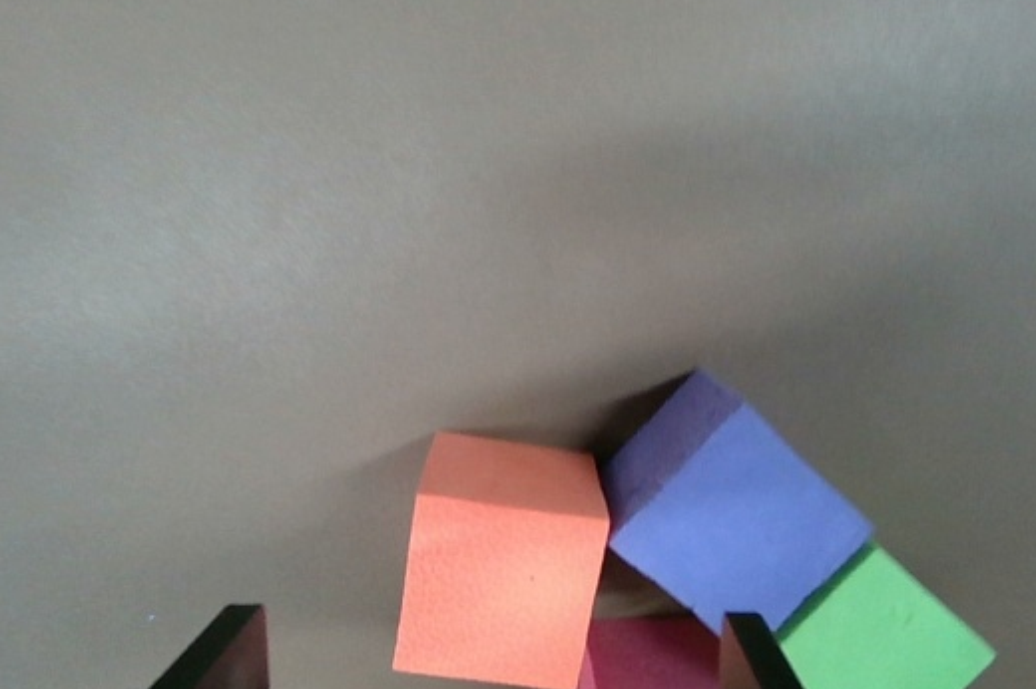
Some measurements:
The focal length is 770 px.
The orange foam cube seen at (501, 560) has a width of 0.058 m.
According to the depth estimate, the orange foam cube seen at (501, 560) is 0.234 m from the camera.
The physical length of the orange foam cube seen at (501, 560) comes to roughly 0.083 m.
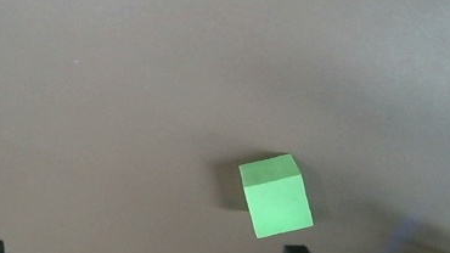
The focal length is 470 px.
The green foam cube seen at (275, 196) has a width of 0.062 m.
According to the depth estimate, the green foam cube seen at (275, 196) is 0.485 m from the camera.
